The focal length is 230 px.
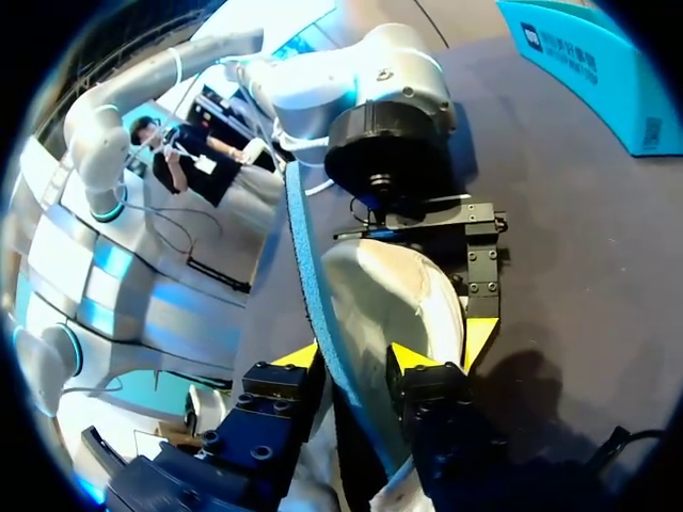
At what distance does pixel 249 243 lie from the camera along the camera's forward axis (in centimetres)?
216.0

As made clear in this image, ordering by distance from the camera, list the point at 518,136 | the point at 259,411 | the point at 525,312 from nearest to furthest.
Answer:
1. the point at 259,411
2. the point at 525,312
3. the point at 518,136

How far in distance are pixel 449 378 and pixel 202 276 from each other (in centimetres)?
81.3

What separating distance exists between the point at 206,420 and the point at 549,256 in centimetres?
213.5

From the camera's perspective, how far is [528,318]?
0.129 m

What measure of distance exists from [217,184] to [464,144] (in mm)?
1448

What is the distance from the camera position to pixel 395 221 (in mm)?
151

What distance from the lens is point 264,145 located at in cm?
179.5

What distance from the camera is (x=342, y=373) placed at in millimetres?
80

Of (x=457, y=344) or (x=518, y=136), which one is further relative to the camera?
(x=518, y=136)

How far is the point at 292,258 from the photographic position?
1.178ft

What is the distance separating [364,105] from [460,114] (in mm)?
256

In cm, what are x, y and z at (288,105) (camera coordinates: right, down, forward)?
(-7.5, -17.5, 19.7)

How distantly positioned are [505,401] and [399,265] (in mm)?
137

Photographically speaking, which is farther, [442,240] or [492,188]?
[492,188]

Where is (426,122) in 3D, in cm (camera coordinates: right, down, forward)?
(3.7, -7.5, 9.8)

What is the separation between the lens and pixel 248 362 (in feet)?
1.082

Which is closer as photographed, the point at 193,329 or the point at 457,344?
the point at 457,344

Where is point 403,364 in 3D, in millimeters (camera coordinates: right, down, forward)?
(21, 45, 90)

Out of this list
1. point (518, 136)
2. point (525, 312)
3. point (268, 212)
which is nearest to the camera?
point (525, 312)

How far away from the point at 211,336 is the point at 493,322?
0.726m

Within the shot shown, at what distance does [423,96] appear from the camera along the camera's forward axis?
0.456 ft

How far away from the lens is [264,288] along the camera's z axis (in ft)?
1.255
